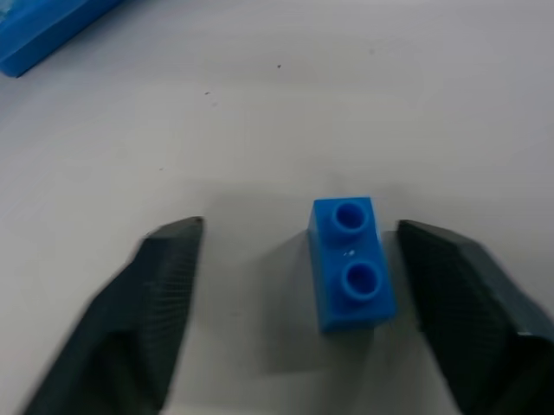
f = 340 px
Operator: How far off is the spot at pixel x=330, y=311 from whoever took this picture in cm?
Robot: 8 centimetres
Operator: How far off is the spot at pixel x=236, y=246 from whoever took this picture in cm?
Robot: 11 centimetres
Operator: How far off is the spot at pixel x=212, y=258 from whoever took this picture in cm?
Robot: 11 centimetres
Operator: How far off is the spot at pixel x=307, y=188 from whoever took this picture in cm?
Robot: 12 centimetres
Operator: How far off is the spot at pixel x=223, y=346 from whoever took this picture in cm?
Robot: 9 centimetres
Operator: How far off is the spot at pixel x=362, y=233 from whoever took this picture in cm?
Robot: 9 centimetres
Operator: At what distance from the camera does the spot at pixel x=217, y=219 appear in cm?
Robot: 11 centimetres
